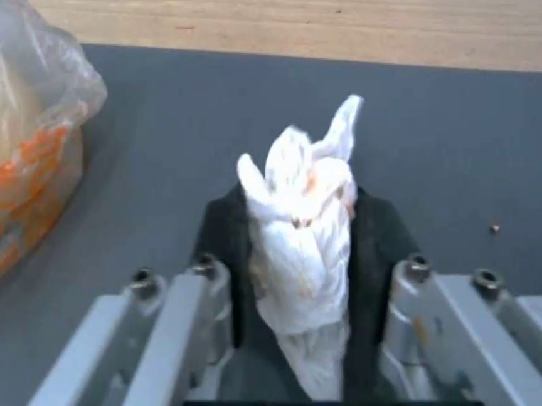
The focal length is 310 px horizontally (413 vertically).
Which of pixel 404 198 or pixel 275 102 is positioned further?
pixel 275 102

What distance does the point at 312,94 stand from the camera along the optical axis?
0.153m

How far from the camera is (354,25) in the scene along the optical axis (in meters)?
0.188

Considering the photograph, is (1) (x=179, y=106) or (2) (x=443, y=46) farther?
(2) (x=443, y=46)

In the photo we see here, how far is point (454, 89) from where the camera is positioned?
0.158m

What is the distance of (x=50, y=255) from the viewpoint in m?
0.108

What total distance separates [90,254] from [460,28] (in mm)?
222

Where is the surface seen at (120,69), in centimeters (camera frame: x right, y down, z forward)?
(-8.0, -5.3, 16.1)

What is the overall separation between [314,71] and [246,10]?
6.5cm

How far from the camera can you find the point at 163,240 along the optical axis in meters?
0.112

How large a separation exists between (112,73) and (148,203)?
7.5 centimetres

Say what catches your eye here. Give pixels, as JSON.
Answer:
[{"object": "crumpled paper", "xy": [305, 227]}]

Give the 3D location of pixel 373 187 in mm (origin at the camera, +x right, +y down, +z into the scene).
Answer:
(42, -5, 126)

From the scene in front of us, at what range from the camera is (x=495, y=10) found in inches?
7.86

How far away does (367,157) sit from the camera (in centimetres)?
13.4

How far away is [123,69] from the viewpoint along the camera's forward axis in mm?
161

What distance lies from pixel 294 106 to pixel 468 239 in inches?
3.35

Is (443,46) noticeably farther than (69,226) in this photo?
Yes
